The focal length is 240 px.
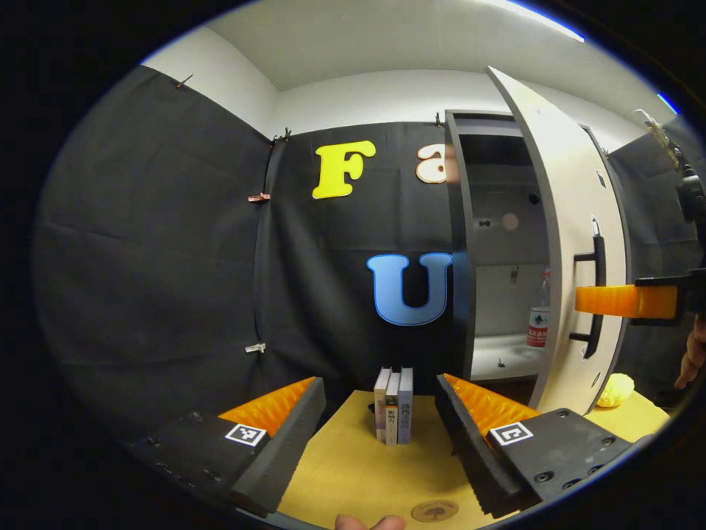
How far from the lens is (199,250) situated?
2.346 feet

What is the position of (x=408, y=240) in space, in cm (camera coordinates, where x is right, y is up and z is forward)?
(21.6, 11.1, 91.4)

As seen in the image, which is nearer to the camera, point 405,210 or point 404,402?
point 404,402

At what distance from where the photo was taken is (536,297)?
58.4 cm

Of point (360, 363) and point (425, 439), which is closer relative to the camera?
point (425, 439)

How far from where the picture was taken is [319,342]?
3.267 feet

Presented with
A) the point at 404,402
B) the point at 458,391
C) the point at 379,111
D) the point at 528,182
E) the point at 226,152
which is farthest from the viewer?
the point at 379,111

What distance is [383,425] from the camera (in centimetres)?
53.8

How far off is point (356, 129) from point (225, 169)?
64.9 cm

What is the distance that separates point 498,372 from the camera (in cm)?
37.9

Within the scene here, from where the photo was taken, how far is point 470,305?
1.242 ft

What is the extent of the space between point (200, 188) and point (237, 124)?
1.356 ft

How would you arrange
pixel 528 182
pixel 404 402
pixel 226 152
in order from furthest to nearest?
pixel 226 152 → pixel 528 182 → pixel 404 402

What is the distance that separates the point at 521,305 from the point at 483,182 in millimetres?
477

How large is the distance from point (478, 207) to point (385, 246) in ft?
1.32

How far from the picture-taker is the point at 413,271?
2.936ft

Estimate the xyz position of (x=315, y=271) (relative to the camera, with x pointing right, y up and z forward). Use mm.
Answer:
(-158, -30, 1003)

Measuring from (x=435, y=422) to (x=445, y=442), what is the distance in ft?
0.41

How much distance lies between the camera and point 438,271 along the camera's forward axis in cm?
86.5

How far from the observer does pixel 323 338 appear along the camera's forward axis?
988mm

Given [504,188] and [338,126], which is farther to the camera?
[338,126]

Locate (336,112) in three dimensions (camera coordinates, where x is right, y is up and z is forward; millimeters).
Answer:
(-128, 960, 1074)

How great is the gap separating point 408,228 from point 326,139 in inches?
25.88
